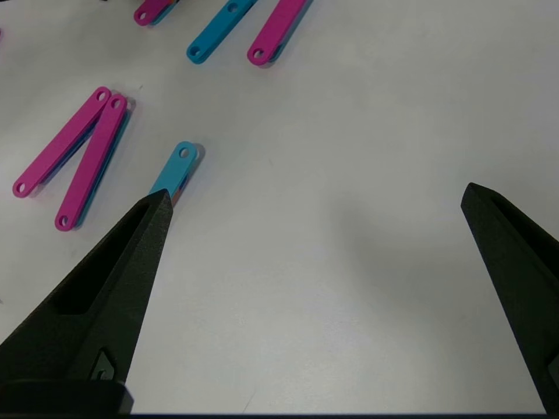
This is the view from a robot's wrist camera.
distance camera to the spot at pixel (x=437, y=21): 28.4 centimeters
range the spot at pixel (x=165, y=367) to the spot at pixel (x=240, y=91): 22.6 centimeters
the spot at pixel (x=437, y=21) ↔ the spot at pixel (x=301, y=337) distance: 25.4 centimeters
